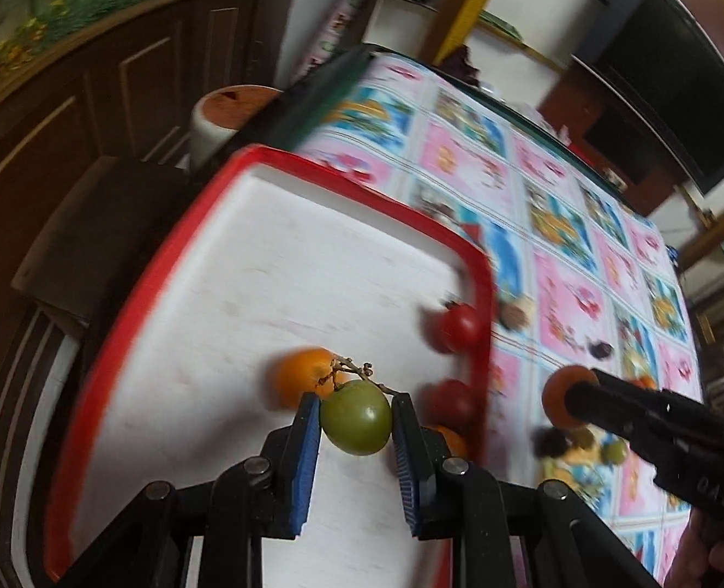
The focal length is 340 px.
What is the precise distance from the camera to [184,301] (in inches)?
6.82

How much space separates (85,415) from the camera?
106mm

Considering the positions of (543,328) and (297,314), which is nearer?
(297,314)

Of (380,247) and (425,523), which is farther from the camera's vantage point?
(380,247)

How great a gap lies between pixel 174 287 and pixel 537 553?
201 millimetres

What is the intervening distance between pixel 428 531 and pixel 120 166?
77.4 centimetres

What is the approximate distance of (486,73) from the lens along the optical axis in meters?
1.224

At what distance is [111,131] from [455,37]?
1309 mm

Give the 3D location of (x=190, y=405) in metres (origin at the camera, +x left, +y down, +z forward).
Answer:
(0.088, 0.055, 0.148)

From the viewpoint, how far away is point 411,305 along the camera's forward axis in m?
0.228

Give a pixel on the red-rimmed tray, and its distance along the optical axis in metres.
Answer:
[228, 294], 0.185 metres

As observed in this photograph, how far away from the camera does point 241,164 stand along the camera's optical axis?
20.5 centimetres

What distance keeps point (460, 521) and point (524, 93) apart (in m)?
1.724

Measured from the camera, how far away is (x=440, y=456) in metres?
0.087

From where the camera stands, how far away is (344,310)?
0.679 ft

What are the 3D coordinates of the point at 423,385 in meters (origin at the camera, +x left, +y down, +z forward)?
(-0.039, 0.057, 0.202)

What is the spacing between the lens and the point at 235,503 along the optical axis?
2.43 inches
